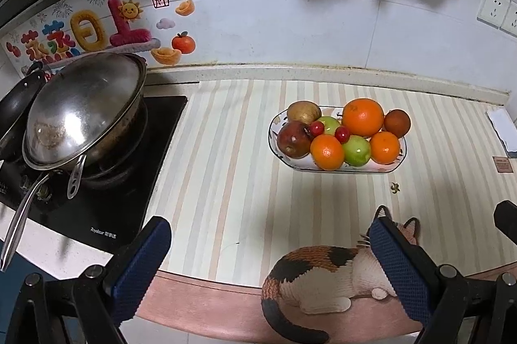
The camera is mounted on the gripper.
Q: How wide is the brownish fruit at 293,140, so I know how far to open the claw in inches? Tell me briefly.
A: Probably around 2.3 inches.
